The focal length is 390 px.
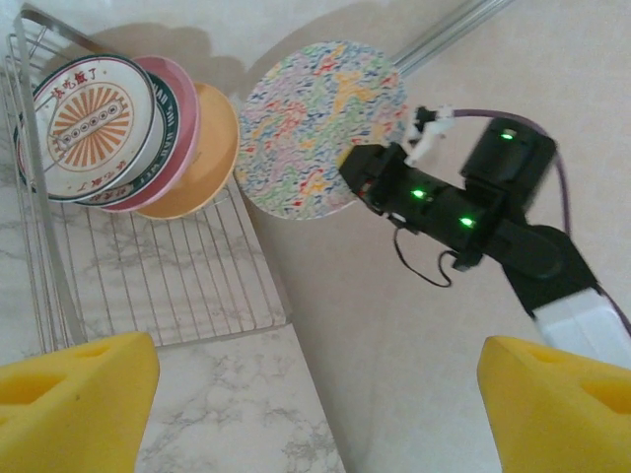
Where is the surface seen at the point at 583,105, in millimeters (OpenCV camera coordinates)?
(423, -203, 600)

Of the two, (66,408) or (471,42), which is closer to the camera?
(66,408)

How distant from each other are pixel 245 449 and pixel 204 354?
5.49 inches

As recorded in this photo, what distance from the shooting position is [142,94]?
0.425 meters

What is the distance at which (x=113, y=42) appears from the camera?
50.3 cm

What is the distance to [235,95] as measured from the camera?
673 millimetres

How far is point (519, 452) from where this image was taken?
7.7 cm

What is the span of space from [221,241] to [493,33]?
61.0cm

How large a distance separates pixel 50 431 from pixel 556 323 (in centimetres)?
33.9

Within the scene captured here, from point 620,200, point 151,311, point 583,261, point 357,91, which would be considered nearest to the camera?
point 583,261

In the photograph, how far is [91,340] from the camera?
420 millimetres

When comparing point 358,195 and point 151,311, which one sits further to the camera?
point 151,311

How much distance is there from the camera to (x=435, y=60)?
0.727 metres

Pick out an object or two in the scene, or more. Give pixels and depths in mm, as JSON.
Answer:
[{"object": "speckled plate", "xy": [320, 127], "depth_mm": 479}]

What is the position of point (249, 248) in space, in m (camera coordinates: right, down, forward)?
(-0.125, 0.027, 0.756)

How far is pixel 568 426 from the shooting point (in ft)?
0.206

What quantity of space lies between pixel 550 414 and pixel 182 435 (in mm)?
482

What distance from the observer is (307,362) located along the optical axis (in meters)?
0.795
